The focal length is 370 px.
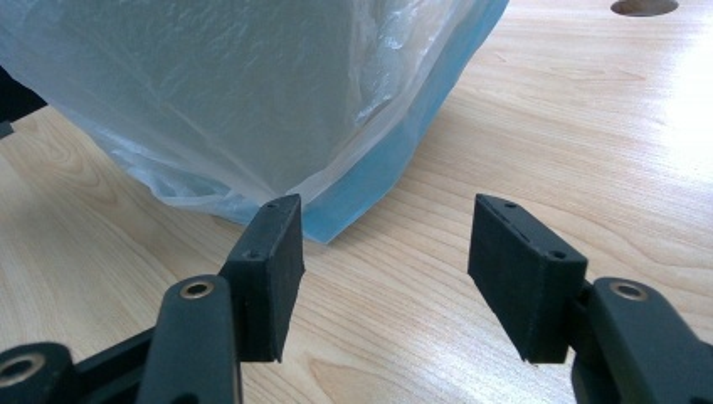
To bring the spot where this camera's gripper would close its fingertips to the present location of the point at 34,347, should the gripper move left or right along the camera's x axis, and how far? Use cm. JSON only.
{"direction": "left", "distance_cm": 5.8}

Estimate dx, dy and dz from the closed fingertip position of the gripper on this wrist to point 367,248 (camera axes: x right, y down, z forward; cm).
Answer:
(-0.2, 1.6, 8.5)

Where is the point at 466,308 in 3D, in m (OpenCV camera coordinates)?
(0.050, 0.047, 0.162)

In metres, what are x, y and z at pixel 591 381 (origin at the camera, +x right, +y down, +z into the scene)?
(0.043, 0.032, 0.065)

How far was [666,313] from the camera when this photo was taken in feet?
0.20

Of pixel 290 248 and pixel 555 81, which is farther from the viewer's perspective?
pixel 555 81

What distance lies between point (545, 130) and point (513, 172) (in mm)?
47

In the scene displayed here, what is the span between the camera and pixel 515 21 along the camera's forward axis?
0.36 meters

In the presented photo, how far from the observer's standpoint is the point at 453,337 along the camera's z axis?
154 mm

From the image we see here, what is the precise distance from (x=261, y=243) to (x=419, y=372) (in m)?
0.10

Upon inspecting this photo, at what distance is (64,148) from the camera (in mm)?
359

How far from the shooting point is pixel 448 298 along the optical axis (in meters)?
0.17

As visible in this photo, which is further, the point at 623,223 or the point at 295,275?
the point at 623,223

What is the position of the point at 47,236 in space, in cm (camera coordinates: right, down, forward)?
(-22.1, 2.4, 26.1)

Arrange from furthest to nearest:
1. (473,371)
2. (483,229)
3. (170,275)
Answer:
(170,275) → (473,371) → (483,229)

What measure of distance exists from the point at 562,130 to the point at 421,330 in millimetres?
164

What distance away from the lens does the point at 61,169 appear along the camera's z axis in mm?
330

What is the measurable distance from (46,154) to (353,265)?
1.175 feet

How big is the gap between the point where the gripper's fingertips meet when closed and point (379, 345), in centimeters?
7.0

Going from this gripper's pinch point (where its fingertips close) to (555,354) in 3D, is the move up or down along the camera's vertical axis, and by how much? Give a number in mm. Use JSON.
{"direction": "down", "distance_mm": 24}

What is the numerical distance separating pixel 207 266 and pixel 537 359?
182mm

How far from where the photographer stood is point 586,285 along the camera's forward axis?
0.237ft

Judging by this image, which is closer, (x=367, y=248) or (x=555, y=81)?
(x=367, y=248)

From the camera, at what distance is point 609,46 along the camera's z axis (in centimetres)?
29.5

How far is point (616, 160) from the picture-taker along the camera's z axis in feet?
0.68

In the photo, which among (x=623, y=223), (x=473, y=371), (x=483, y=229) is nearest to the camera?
(x=483, y=229)

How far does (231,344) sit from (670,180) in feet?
0.75
